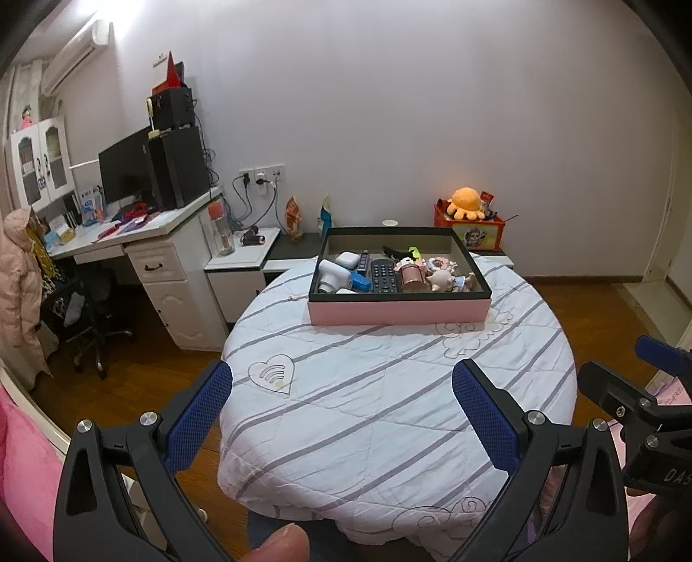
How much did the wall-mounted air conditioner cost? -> Can't tell from the photo.
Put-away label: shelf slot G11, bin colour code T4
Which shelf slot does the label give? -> Slot G11
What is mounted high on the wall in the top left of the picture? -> It is a white air conditioner.
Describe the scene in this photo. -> A room with a wooden floor and pale walls has a round table draped with a white, striped quilted cloth, and an open box of assorted items sits on it. To the left are a white desk with a monitor, an office chair and a pink jacket, while black gripper jaws with blue pads reach in from the bottom of the picture.
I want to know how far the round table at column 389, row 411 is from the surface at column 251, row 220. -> 135.5 cm
